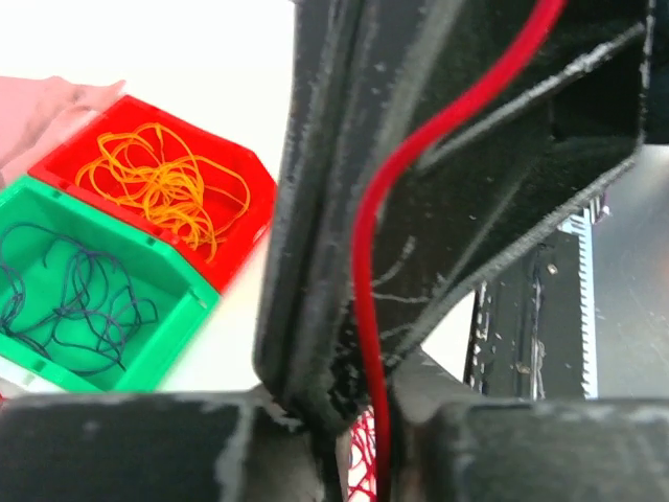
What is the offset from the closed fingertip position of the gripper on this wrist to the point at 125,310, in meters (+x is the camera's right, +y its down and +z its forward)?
(-0.191, 0.033, 0.259)

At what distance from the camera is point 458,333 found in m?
0.441

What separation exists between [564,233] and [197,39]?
53.8 cm

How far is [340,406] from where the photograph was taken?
62 millimetres

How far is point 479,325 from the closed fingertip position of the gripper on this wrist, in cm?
33.2

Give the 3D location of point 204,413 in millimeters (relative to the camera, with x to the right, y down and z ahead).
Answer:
(-9, 12, 34)

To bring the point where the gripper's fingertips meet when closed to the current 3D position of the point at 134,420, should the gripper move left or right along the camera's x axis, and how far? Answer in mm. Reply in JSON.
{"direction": "left", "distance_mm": 24}

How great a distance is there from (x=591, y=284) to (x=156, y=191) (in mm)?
467

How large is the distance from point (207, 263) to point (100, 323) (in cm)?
10.5

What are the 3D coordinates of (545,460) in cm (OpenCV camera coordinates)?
(1.4, 1.4, 2.9)

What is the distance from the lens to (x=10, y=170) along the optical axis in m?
0.435

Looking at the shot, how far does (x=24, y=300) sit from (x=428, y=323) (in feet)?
1.432

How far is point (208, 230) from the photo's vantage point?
0.444m

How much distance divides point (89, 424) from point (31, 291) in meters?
0.446

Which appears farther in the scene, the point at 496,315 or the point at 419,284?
the point at 496,315

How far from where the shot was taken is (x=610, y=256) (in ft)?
1.680

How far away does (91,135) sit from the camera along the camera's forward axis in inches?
16.44

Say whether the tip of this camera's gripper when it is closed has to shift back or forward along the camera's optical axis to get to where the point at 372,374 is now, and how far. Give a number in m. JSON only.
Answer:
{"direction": "back", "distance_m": 0.090}

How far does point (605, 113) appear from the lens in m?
0.079

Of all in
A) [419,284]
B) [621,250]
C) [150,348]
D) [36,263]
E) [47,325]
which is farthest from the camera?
[621,250]

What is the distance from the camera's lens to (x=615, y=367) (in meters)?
0.437

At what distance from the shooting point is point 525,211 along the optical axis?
0.075m

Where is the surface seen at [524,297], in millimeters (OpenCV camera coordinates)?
(203, 50, 468)

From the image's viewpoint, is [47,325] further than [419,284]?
Yes

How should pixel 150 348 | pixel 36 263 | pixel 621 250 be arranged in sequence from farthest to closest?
pixel 621 250, pixel 36 263, pixel 150 348

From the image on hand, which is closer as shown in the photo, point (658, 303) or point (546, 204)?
point (546, 204)
